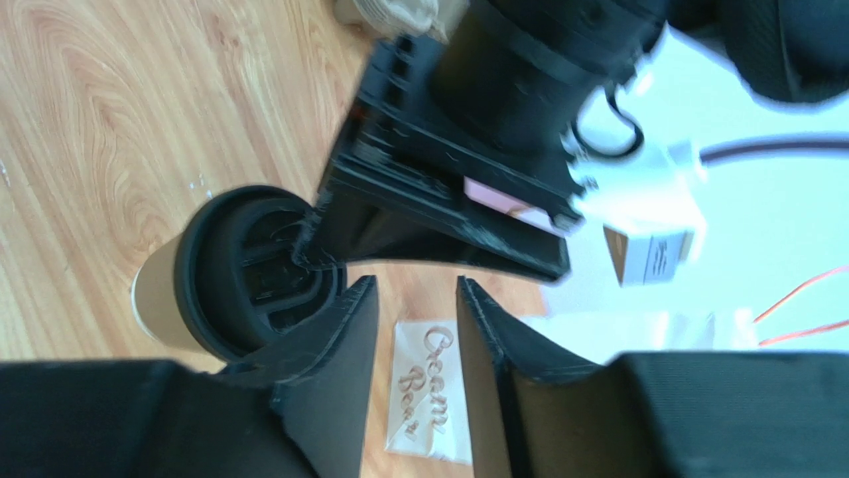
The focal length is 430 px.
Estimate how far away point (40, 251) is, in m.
0.207
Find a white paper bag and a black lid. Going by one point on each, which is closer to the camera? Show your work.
White paper bag: at (428, 420), depth ≈ 34.7 cm
Black lid: at (246, 294), depth ≈ 17.8 cm
Comparison: 17.8 < 34.7
Closer to the camera: black lid
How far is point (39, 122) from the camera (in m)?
0.216
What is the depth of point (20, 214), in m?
0.204
